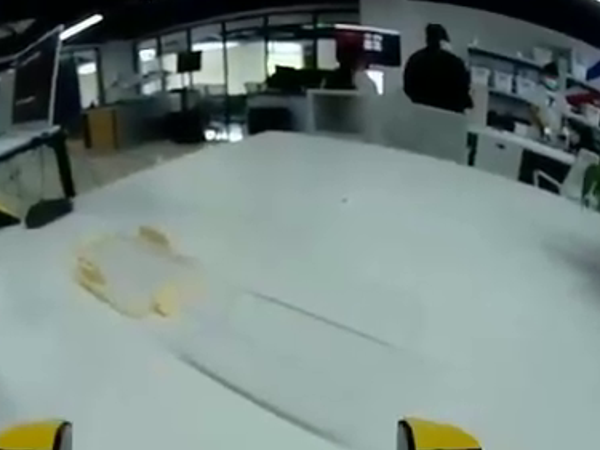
From the camera, how far is pixel (79, 120)? No need to be exact. Reply in plain English.
Answer: The photo places pixel (79, 120) at a depth of 14 ft.
From the camera, how far is pixel (240, 28)? No need to be exact. Reply in plain English.
Answer: The photo places pixel (240, 28) at a depth of 15 ft.
From the camera, how far is pixel (272, 103)? No need to be exact. Reply in plain English.
Answer: The photo places pixel (272, 103) at a depth of 14 ft.
From the camera, how far is pixel (108, 50)? No need to be exact. Reply in plain English.
Answer: The photo places pixel (108, 50) at a depth of 14 ft.
From the camera, how far is pixel (340, 26)? No need to be exact. Reply in plain English.
Answer: The photo places pixel (340, 26) at a depth of 10 ft.
From the camera, how far is pixel (327, 114)? No need to be exact. Reply in plain English.
Answer: The photo places pixel (327, 114) at a depth of 7 ft.
From pixel (108, 50), how far is pixel (202, 410)? No need to be exact. Reply in plain English.
Answer: The actual distance between pixel (108, 50) and pixel (202, 410) is close to 20 ft.
Does pixel (202, 410) sit beyond the 0.49 ft mark from the camera? (yes/no)
Answer: Yes
